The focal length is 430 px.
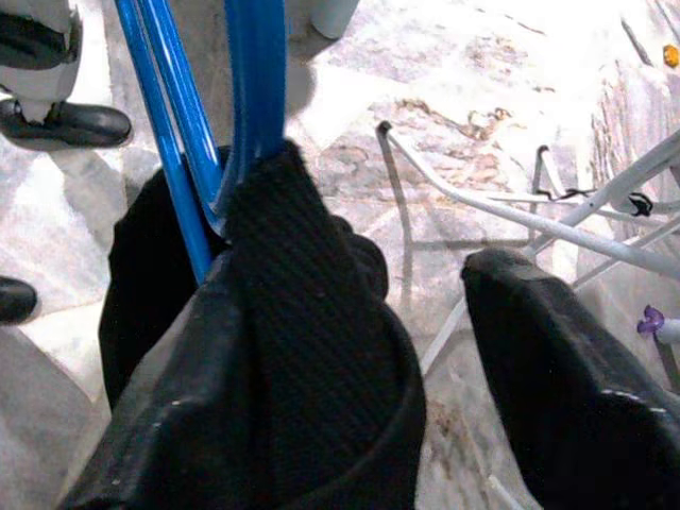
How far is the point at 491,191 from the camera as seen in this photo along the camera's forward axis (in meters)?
1.12

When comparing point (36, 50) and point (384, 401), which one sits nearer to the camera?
point (384, 401)

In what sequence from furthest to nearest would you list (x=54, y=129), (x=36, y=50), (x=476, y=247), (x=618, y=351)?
1. (x=476, y=247)
2. (x=54, y=129)
3. (x=36, y=50)
4. (x=618, y=351)

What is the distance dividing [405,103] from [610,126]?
2.630 ft

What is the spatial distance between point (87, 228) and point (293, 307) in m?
0.76

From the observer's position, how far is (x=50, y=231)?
27.05 inches

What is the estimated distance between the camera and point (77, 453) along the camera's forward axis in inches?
26.68

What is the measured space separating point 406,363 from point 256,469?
0.095 ft

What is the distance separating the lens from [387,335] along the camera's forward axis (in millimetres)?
69

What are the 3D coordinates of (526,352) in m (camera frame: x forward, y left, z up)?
(0.071, -0.031, -0.017)

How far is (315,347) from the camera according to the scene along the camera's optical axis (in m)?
0.07

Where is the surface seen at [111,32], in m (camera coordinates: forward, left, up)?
(0.768, 0.408, 0.388)

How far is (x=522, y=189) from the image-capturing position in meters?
1.17

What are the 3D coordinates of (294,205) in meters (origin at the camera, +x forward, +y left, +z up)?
(0.065, 0.007, 0.007)

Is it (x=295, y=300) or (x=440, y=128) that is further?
(x=440, y=128)

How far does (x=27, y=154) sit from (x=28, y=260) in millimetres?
172

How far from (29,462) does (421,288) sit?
770 millimetres

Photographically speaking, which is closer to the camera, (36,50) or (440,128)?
(36,50)

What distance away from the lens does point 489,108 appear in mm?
1150

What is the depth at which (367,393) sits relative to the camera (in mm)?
66

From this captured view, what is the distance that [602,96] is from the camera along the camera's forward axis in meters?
1.39

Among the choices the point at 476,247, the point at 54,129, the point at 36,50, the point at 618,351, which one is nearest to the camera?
the point at 618,351

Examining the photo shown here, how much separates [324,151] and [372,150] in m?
0.12
